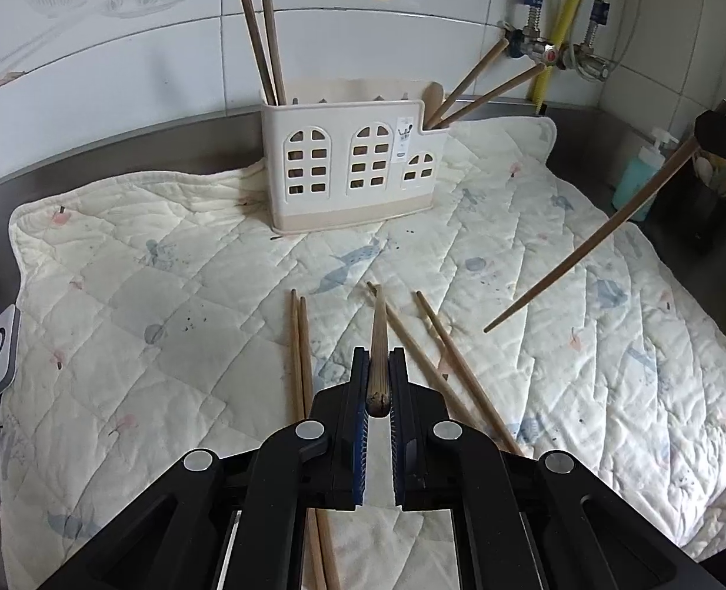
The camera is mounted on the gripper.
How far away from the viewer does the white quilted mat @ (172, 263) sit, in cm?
32.8cm from the camera.
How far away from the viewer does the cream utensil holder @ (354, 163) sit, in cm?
33.2cm from the camera.
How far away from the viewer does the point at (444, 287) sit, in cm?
33.0cm from the camera.
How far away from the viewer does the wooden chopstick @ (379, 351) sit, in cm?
13.1cm from the camera.
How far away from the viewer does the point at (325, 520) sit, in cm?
18.7cm from the camera.
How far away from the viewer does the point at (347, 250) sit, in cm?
35.7cm from the camera.
